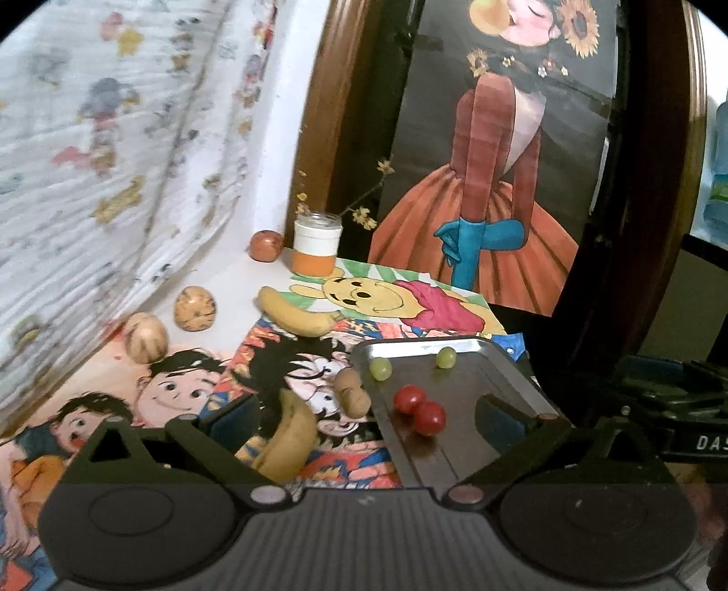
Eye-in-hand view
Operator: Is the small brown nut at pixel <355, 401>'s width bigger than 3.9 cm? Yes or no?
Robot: no
